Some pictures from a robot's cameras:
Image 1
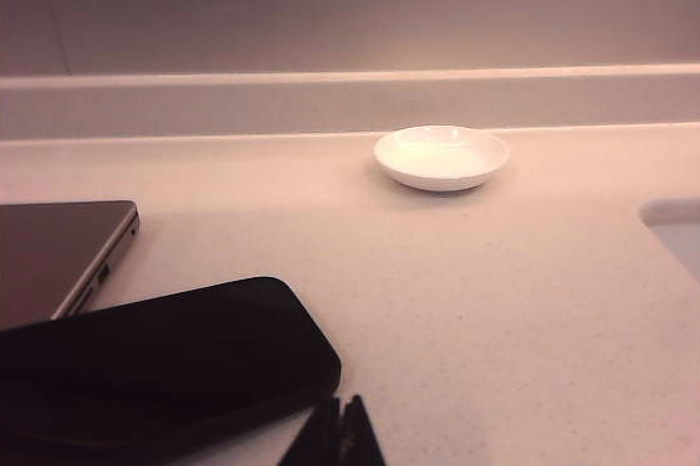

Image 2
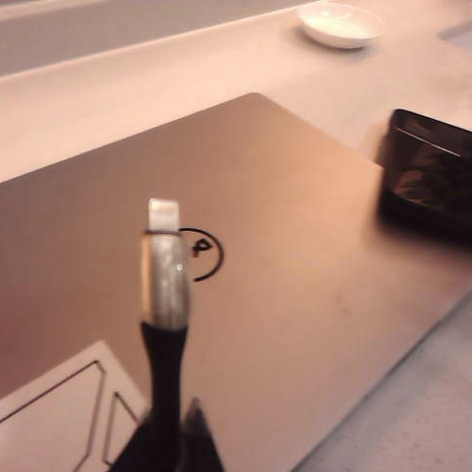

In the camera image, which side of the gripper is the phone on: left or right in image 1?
left
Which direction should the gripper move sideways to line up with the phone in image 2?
right
